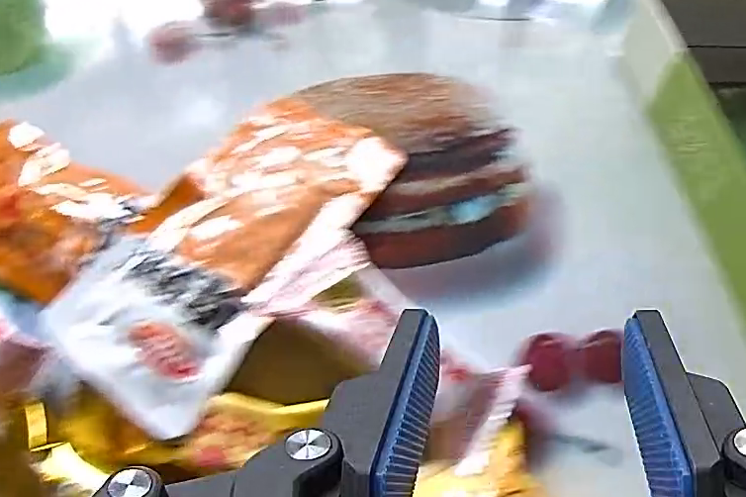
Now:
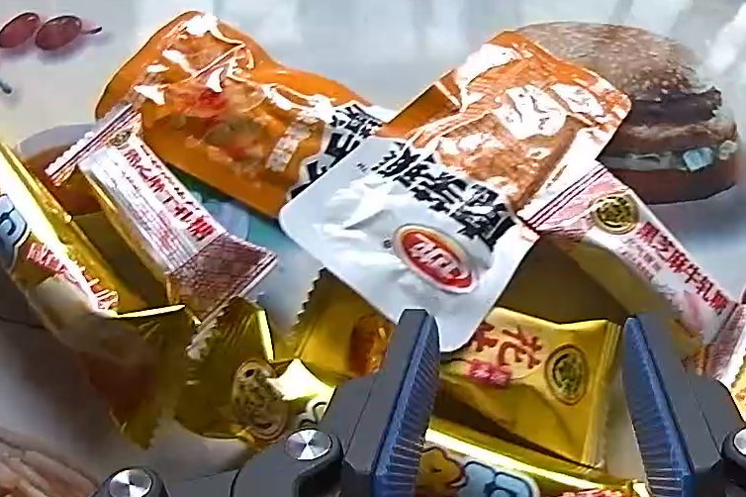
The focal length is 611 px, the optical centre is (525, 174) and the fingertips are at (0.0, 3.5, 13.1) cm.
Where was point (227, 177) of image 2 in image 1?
[25, 279]
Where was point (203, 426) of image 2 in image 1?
out of view
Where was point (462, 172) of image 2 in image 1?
[197, 262]
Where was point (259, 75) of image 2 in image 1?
[53, 179]
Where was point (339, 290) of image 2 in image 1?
[90, 384]
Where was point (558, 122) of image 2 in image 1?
[305, 194]
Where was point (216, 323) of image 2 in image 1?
[7, 413]
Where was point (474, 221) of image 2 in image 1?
[199, 311]
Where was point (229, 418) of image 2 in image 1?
[26, 493]
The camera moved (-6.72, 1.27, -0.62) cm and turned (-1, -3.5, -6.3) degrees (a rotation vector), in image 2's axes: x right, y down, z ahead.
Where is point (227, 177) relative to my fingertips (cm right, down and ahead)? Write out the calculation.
In image 1: (25, 279)
Lens distortion: too large to triangulate
Depth ≈ 16.0 cm
Right of the camera ≈ -8.5 cm
Down from the camera ≈ 0.1 cm
From the fingertips = (right, down, depth) - fingertips = (-8.5, 0.1, 16.0) - (0.0, 3.5, 13.1) = (-8.5, -3.4, 2.9) cm
Between the fingers? no
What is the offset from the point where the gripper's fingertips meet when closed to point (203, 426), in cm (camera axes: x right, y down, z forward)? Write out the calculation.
In image 1: out of view, so can't triangulate
Depth ≈ 12.1 cm
Right of the camera ≈ -7.6 cm
Down from the camera ≈ 5.9 cm
From the fingertips = (right, down, depth) - fingertips = (-7.6, 5.9, 12.1) - (0.0, 3.5, 13.1) = (-7.6, 2.4, -1.0) cm
Between the fingers? no
